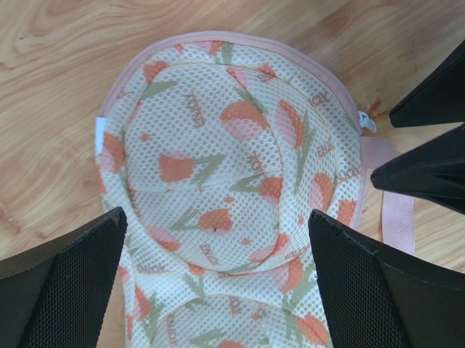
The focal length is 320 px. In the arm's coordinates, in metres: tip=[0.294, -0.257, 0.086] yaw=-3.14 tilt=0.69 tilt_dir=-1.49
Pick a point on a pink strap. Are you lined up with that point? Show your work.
Pink strap: pixel (378, 151)
Going straight down, the gripper lands at: (221, 196)
Offset right in the picture ≈ 0.098 m
Offset up in the picture ≈ 0.027 m
Picture right, in the arm's axes = (cos(yaw), sin(yaw)) = (cos(-3.14), sin(-3.14)) = (-1.000, -0.002)
Picture up, in the arm's axes = (-sin(yaw), cos(yaw)) = (0.002, -1.000)
Move = offset right × picture right + offset up × picture up = 0.098 × (-1.000, -0.002) + 0.027 × (0.002, -1.000) = (-0.098, -0.027) m
New position = tip + move = (0.294, -0.257) + (-0.098, -0.027) = (0.196, -0.284) m
Distance to move = √((-0.098)² + (-0.027)²) = 0.102 m
Lined up (within 0.02 m)? 0.102 ≥ 0.02, so no
